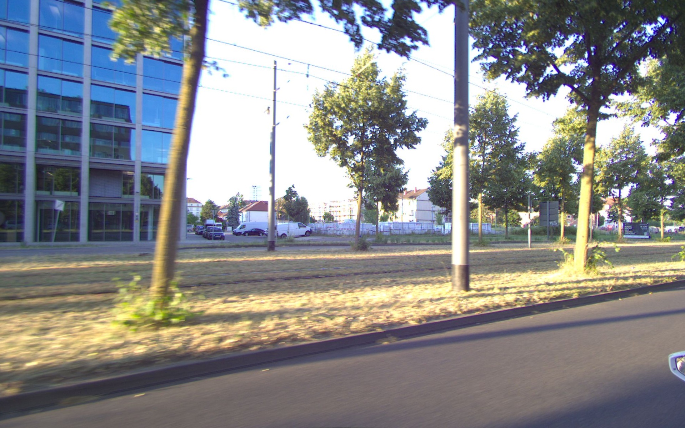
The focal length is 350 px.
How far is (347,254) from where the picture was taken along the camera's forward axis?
51.5 feet

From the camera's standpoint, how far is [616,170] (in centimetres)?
3221

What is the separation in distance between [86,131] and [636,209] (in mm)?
83186

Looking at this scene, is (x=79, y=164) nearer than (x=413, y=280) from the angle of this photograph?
No

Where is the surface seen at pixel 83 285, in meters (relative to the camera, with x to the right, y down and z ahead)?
(-5.32, 1.42, 7.25)

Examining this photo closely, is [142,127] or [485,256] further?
[142,127]

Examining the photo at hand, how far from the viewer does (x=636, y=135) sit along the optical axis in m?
33.6

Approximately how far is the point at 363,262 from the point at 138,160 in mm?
30595

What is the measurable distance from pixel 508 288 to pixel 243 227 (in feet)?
216

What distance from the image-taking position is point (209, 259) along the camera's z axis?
12.6m

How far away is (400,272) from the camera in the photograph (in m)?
9.90

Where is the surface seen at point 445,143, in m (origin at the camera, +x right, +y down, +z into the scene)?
(7.49, -4.92, 25.46)

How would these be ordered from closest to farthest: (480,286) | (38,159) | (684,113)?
(480,286) → (684,113) → (38,159)

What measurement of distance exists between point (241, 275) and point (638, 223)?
246ft

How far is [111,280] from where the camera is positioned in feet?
26.3

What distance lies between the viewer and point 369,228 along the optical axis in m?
49.1

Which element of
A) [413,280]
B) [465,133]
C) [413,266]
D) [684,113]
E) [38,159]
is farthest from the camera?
[38,159]

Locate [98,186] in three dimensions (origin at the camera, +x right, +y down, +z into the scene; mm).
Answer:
(-23497, -2509, 34048)

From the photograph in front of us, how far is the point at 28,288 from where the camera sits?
274 inches

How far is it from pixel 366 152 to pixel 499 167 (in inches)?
432

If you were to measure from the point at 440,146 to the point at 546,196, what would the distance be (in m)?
30.5

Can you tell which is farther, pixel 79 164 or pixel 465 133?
pixel 79 164

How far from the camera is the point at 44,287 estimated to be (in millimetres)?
7112
